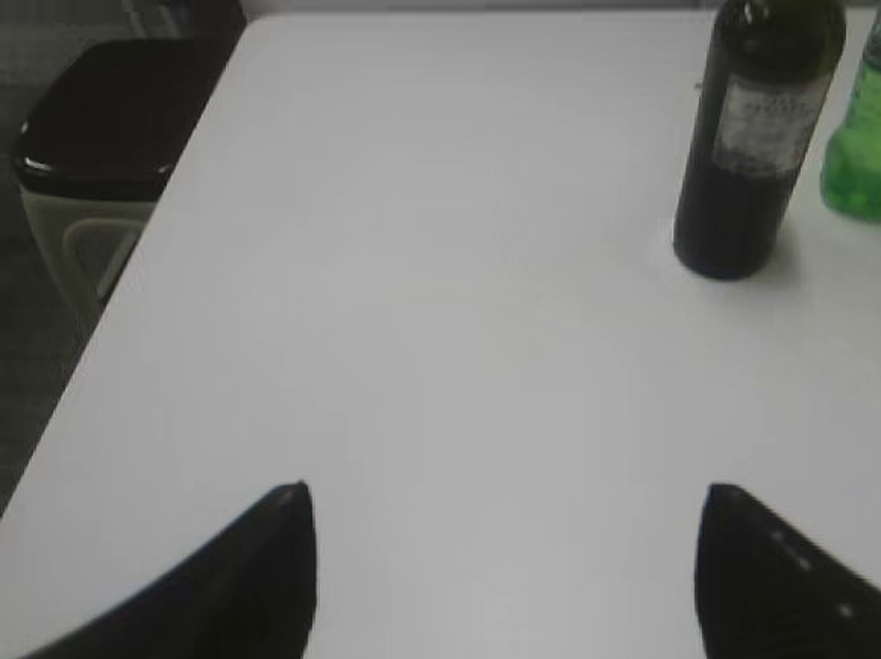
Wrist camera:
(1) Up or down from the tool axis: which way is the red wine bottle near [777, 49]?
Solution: Up
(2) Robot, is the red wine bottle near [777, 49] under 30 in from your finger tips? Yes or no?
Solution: Yes
